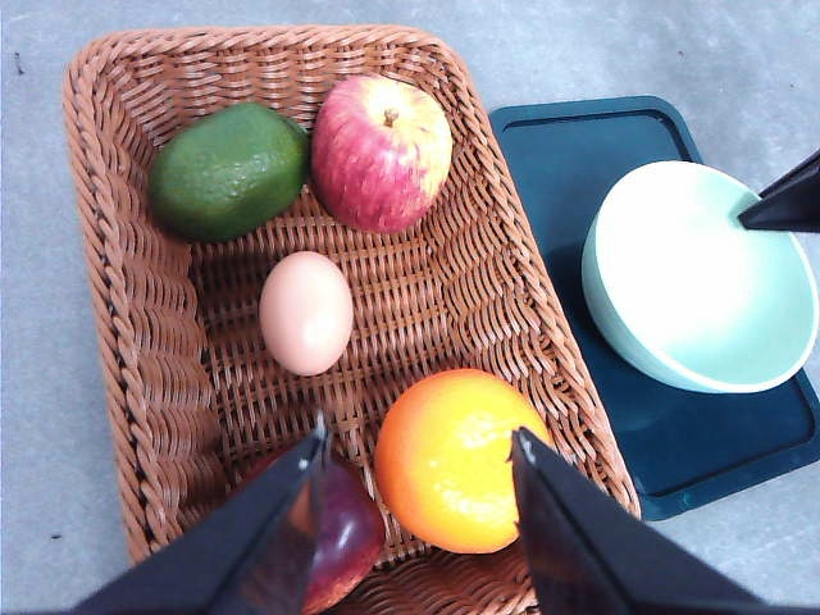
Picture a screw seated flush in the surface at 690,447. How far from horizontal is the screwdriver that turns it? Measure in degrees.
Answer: 86
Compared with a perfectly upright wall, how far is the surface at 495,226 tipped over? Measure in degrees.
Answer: 24
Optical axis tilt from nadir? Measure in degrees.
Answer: 25
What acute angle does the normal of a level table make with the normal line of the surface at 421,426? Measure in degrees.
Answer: 35
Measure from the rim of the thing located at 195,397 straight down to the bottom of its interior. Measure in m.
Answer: 0.056
